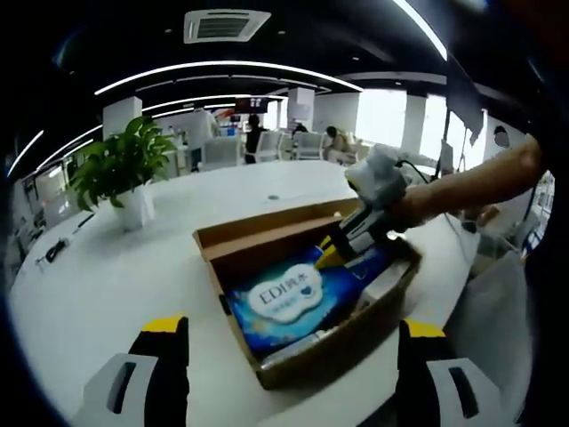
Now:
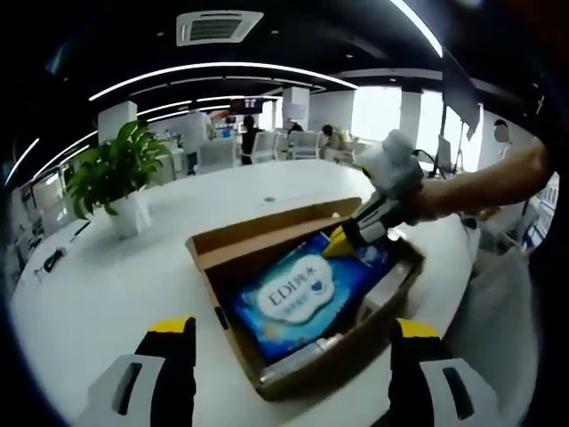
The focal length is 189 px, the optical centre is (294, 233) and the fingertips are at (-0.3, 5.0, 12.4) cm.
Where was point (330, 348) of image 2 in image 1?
[326, 337]
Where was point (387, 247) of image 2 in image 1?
[384, 248]
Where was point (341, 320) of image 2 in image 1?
[329, 322]
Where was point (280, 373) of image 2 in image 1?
[280, 357]
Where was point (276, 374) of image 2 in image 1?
[276, 359]
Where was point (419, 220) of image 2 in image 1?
[407, 227]
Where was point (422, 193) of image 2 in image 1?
[407, 199]
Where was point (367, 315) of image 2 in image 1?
[364, 306]
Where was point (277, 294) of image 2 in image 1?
[268, 294]
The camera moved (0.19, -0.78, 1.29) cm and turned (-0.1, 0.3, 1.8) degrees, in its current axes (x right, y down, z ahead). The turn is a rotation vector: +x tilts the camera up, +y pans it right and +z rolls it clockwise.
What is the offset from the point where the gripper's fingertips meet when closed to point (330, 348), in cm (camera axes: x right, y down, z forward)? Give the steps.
In image 1: (326, 337)
Lens distortion: too large to triangulate
Depth ~ 13.9 cm
Right of the camera ~ 3.1 cm
Down from the camera ~ 9.8 cm
From the fingertips = (right, down, depth) - fingertips = (3.1, 9.8, 13.9) - (-0.3, 5.0, 12.4) = (3.4, 4.8, 1.5) cm
Is that point where the fingertips would close? no
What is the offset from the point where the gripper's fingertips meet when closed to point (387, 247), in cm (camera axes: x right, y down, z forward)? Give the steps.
In image 1: (384, 248)
Lens distortion: small
With the camera's turn undone = (384, 248) rotated by (0.1, -0.3, -1.8) degrees = (383, 245)
Parallax in x = 383 - 387 = -4 px, too small to triangulate
Depth ~ 28.7 cm
Right of the camera ~ 15.5 cm
Down from the camera ~ 2.3 cm
From the fingertips = (right, down, depth) - fingertips = (15.5, 2.3, 28.7) - (-0.3, 5.0, 12.4) = (15.8, -2.7, 16.3) cm
Is that point where the fingertips would close? no
